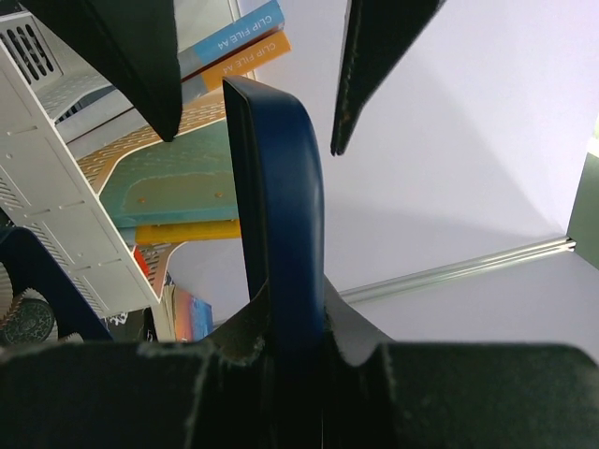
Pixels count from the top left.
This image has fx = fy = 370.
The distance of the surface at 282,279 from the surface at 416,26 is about 70 millimeters.
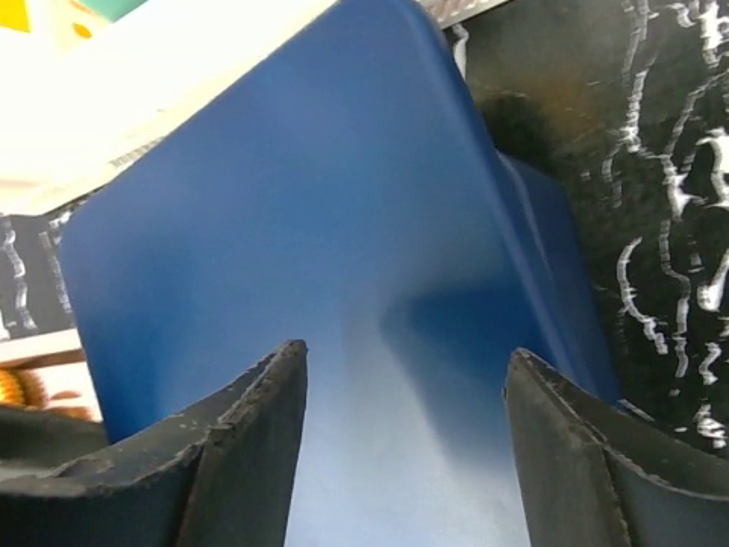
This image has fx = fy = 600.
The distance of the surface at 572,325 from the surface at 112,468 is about 131 millimeters.
